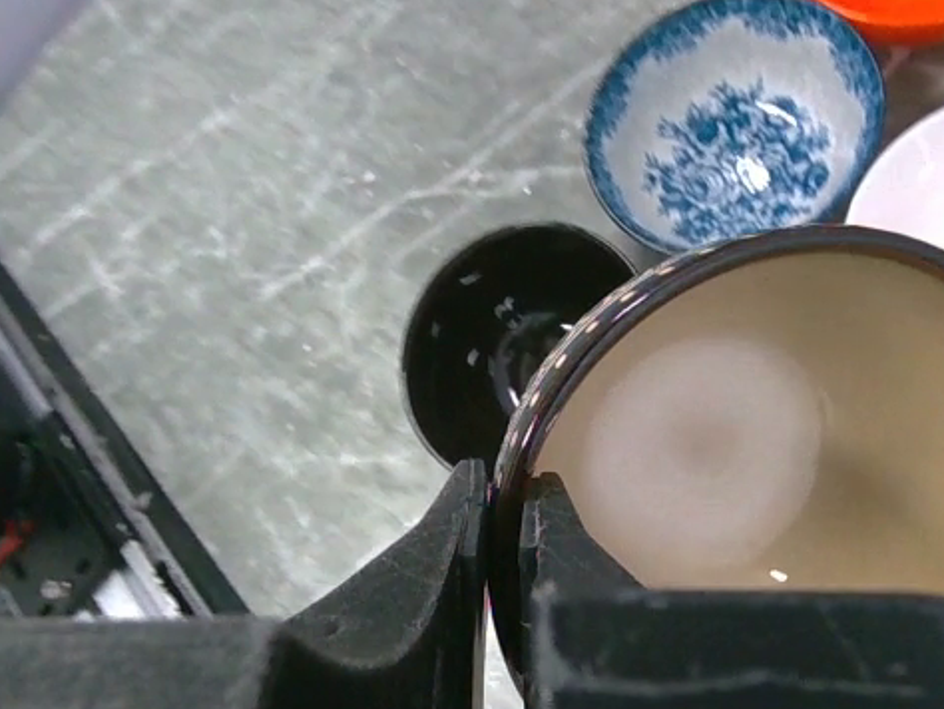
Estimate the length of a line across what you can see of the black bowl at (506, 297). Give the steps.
Physical size ~ 10.7 cm
Opposite edges: (417, 431), (571, 225)
Apparent size = sqrt((571 - 417)**2 + (431 - 225)**2) = 257 px
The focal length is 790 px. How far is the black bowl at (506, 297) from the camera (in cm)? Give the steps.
Depth = focal length * physical size / apparent size = 790 * 10.7 / 257 = 32.9 cm
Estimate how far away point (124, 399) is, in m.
0.47
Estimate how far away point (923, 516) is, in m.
0.16
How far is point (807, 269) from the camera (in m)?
0.14
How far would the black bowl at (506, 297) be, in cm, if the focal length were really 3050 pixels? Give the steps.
Depth = focal length * physical size / apparent size = 3050 * 10.7 / 257 = 127.0 cm
